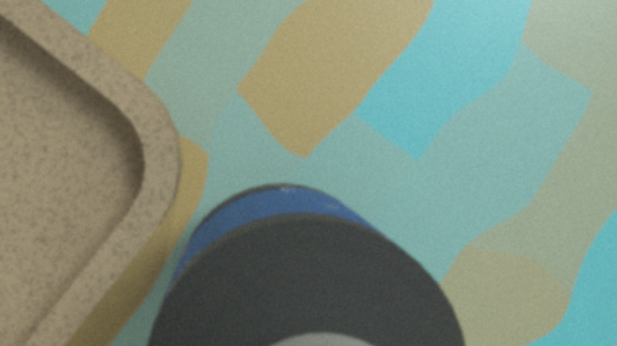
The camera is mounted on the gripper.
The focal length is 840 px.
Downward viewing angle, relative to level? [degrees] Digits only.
84
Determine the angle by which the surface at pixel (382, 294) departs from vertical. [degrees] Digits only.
32
